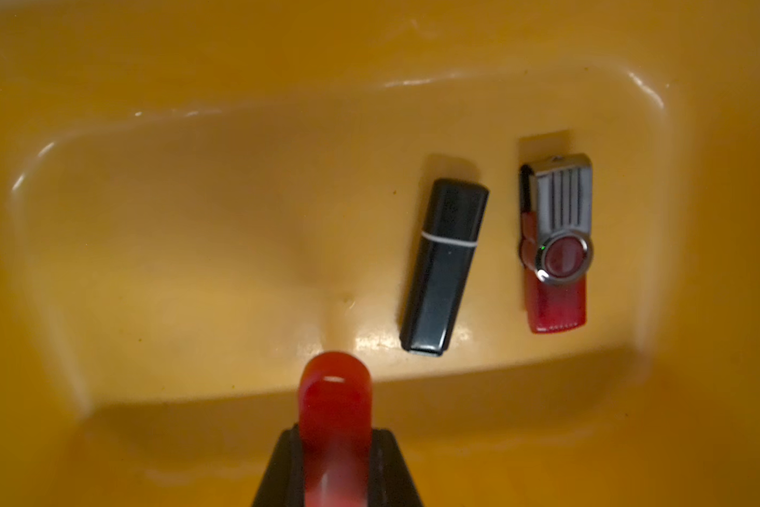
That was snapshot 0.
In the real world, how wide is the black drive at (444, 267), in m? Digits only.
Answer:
0.017
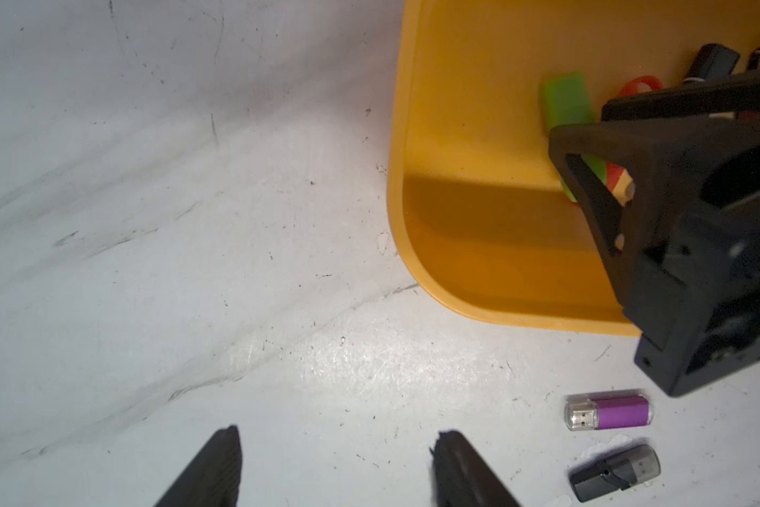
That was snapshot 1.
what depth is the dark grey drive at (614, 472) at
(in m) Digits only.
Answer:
0.229
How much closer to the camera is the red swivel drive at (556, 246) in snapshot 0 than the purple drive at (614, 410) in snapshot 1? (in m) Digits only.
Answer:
0.108
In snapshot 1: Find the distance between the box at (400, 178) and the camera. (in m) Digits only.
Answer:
0.134
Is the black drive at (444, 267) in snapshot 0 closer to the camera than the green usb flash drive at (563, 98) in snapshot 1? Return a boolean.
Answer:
true
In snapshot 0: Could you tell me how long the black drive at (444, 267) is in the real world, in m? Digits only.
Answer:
0.057
